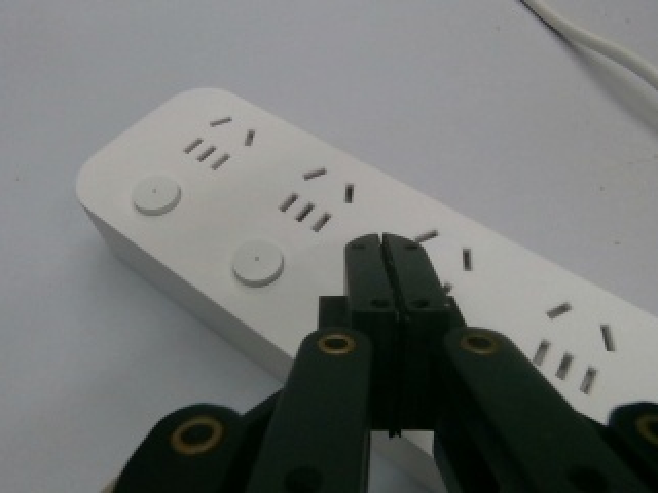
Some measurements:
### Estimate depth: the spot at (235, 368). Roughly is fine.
14 centimeters

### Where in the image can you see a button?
(260, 266)

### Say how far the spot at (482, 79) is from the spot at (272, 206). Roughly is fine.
15 centimeters

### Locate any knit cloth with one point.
no knit cloth visible

